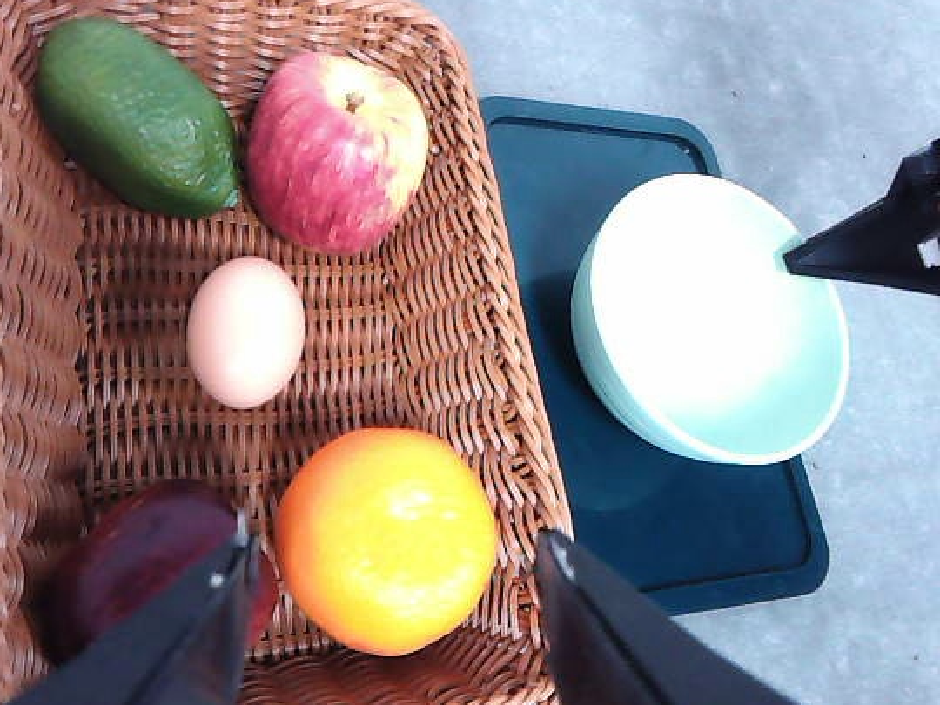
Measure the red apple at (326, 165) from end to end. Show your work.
Real size: about 7.5 cm
Endpoints: (290, 239), (375, 69)
Size in pixels = sqrt((375 - 290)^2 + (239 - 69)^2) = 190 px
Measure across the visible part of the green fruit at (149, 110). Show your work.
Real size: about 5.5 cm
Endpoints: (92, 174), (187, 68)
Size in pixels = sqrt((187 - 92)^2 + (174 - 68)^2) = 142 px
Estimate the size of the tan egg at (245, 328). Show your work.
Real size: about 5.7 cm
Endpoints: (245, 258), (245, 408)
Size in pixels = 408 - 258 = 150 px
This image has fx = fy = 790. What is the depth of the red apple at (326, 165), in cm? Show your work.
Depth = focal length * real size / size in pixels = 790 * 7.5 / 190 = 31.2 cm
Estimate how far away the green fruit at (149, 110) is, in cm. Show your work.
Depth = focal length * real size / size in pixels = 790 * 5.5 / 142 = 30.6 cm
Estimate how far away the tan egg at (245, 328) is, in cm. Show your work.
Depth = focal length * real size / size in pixels = 790 * 5.7 / 150 = 30.0 cm
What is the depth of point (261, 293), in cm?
29.3
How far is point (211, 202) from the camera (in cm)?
30.9
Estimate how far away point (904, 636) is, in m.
0.42
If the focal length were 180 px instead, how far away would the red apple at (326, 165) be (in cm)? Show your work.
Depth = focal length * real size / size in pixels = 180 * 7.5 / 190 = 7.1 cm
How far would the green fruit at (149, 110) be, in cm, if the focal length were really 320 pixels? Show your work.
Depth = focal length * real size / size in pixels = 320 * 5.5 / 142 = 12.4 cm
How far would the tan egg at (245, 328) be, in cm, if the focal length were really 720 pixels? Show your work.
Depth = focal length * real size / size in pixels = 720 * 5.7 / 150 = 27.4 cm
